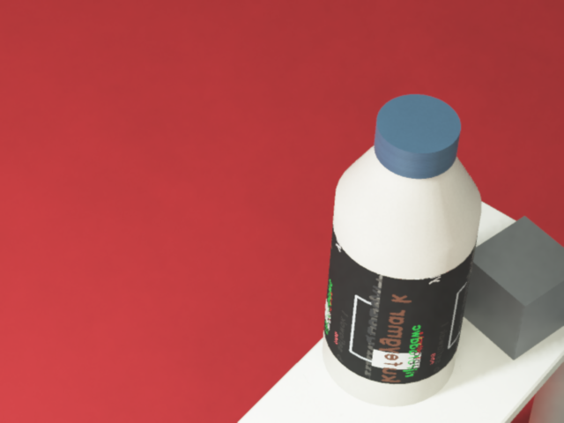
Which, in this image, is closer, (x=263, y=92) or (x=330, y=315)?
(x=330, y=315)

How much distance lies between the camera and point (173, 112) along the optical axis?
112.3cm

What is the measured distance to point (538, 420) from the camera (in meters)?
0.80

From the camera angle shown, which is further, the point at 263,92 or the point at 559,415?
the point at 263,92

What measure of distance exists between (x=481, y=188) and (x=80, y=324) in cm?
26.1

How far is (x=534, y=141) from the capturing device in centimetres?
111.8

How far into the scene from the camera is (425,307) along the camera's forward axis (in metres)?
0.67

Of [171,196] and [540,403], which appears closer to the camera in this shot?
[540,403]

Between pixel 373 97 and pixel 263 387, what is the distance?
242 millimetres

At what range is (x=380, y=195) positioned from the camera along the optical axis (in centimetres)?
64.4

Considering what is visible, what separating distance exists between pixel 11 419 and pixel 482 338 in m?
0.32

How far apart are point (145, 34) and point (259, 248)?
19.9 cm

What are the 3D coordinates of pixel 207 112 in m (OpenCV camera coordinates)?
(-0.047, -0.062, 1.125)

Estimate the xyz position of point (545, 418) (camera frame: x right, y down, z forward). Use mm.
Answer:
(117, 92, 797)

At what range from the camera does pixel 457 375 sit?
28.59 inches

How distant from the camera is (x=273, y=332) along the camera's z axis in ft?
3.30

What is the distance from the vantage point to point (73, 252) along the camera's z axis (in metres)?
1.04

